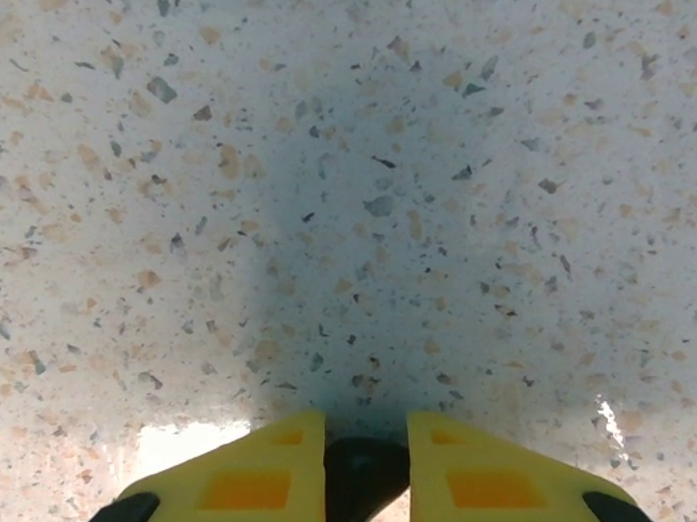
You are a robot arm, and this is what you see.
What's the distance from my viewpoint to the spot at (169, 156)?
Answer: Somewhere near 8.7 cm.
Based on this photo, what's the distance between the black earbud at (365, 478) and the spot at (68, 17)?
Answer: My estimate is 9.0 cm.
Guess how far the black earbud at (365, 478) is from the lens.
Answer: It's about 8.9 cm away.
Less than 20 cm from the camera: is that where the spot at (514, 441) is? True or false?
Answer: True.
How far away from the viewer does the spot at (68, 17) sit?
Answer: I'd say 8.3 cm.
How far is the spot at (514, 441) away from the spot at (169, 156)?
Answer: 7.9 cm or so.
Check whether the distance from the camera to the spot at (512, 166) is below 4.9 cm. True or false?
Answer: False.
